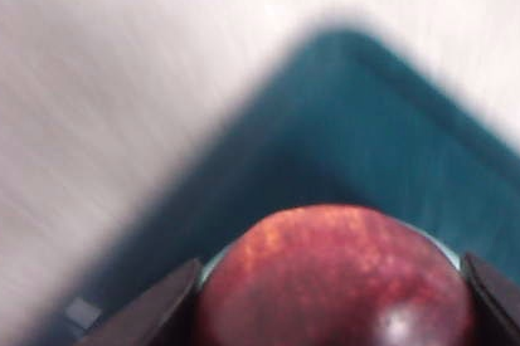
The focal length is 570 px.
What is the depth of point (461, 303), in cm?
9.7
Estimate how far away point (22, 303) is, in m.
0.238
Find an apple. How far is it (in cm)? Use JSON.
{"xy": [334, 325], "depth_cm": 8.6}
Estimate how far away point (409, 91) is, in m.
0.279
